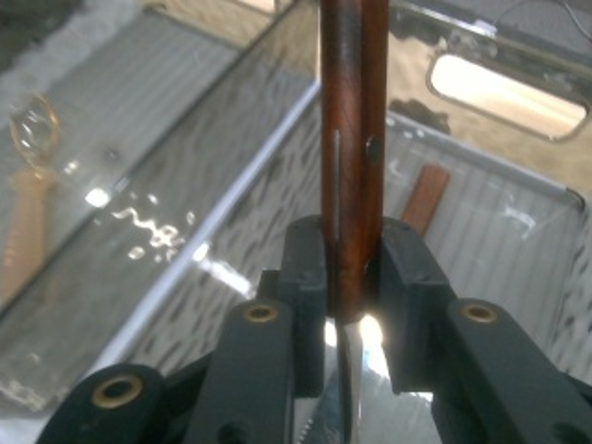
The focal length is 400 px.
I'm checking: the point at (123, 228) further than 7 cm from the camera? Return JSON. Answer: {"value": true}
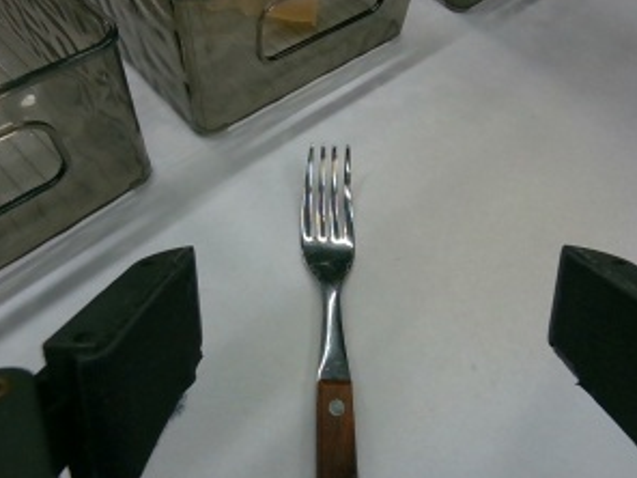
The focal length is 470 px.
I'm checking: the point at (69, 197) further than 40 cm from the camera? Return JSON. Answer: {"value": false}
